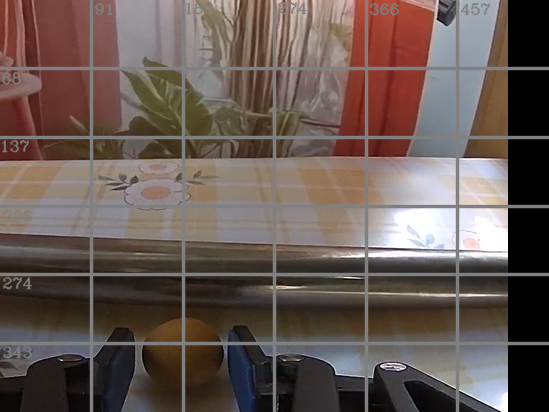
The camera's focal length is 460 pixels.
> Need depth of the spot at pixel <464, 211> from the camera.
28.5 centimeters
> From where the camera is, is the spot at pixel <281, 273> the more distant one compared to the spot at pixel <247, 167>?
no
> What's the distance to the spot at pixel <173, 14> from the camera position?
51.0 centimeters
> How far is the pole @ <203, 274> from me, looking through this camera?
18.3 centimeters
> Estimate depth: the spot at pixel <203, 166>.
31.1 centimeters
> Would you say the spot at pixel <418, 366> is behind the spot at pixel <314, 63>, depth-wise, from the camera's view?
no
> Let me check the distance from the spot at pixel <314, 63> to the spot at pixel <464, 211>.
30.5 centimeters
